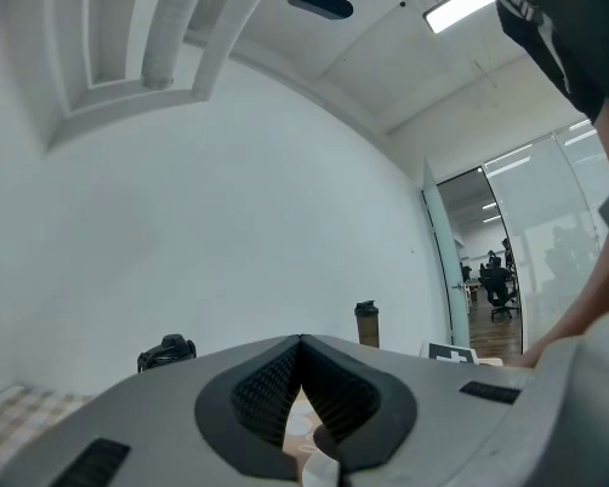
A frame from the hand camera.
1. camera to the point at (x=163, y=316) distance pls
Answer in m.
0.408 meters.
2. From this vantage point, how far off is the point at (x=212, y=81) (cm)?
55.6 centimeters.
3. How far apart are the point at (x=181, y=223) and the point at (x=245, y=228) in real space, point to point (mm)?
216 millimeters.
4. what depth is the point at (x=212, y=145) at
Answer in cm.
62.1 centimeters.
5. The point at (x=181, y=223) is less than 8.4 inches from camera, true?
No.
